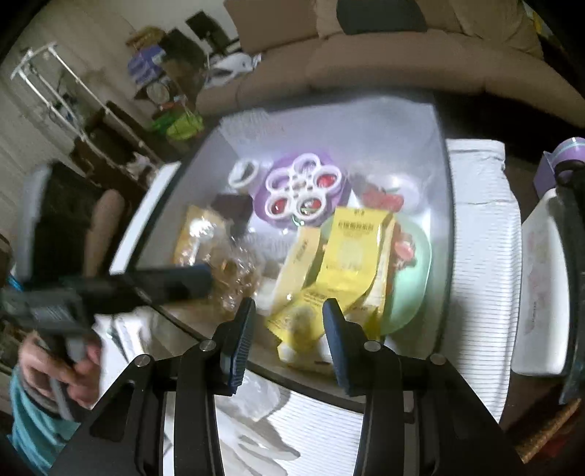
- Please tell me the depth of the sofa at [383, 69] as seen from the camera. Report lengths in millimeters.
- Approx. 495 millimeters.
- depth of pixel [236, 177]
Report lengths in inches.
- Approx. 13.9 inches.
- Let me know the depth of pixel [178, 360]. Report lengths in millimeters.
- Approx. 73 millimeters.
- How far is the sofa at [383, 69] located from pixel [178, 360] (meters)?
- Approx. 0.796 meters.
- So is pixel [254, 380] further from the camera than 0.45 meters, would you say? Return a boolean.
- False
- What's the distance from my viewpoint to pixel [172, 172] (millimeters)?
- Approx. 530 millimeters.
